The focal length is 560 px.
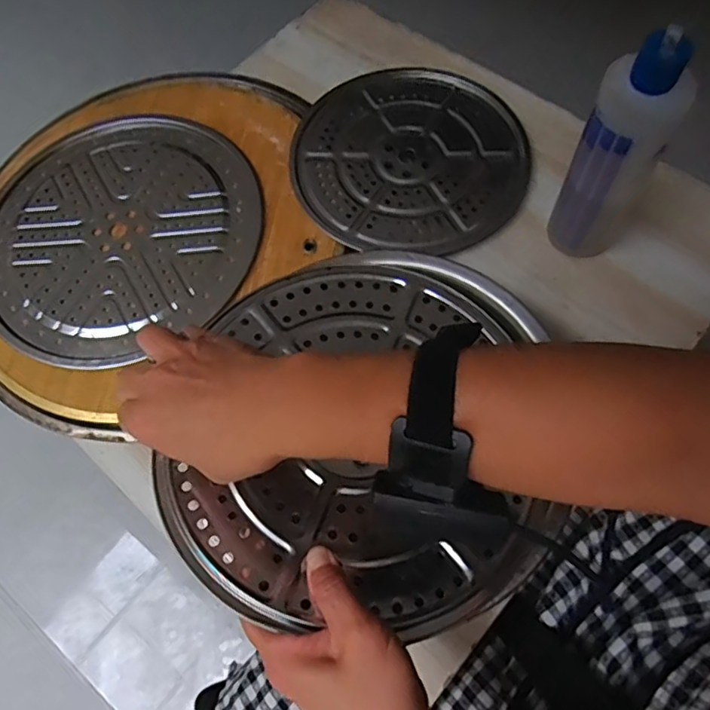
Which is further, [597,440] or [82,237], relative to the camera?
[82,237]

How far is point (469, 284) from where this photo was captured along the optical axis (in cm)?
43.7

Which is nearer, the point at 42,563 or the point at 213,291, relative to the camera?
the point at 213,291

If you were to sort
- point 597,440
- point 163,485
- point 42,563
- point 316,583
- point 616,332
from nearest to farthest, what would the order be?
point 597,440, point 316,583, point 163,485, point 616,332, point 42,563

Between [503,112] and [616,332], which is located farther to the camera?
[503,112]

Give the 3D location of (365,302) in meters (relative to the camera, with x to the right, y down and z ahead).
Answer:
(0.008, -0.040, 0.434)

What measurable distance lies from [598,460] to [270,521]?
20.7cm

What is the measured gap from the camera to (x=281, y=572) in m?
0.337

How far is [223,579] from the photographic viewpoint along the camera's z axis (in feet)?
1.085

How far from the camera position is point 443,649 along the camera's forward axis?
0.448m

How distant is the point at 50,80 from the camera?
5.851 ft

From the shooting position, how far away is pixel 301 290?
436mm

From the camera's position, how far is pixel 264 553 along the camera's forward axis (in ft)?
1.124

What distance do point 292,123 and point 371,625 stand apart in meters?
0.533

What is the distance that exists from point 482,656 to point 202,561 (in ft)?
0.853

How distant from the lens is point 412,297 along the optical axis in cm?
43.6

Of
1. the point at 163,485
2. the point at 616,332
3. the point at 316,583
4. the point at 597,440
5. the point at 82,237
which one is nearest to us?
the point at 597,440

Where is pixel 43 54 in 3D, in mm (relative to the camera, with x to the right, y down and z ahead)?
(-977, -941, 1766)

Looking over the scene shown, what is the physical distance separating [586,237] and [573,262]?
3.5cm

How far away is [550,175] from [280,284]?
34.2 centimetres

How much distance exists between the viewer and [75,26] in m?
1.769

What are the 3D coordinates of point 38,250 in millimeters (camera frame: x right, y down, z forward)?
(-336, -111, 597)

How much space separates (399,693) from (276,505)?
128 millimetres
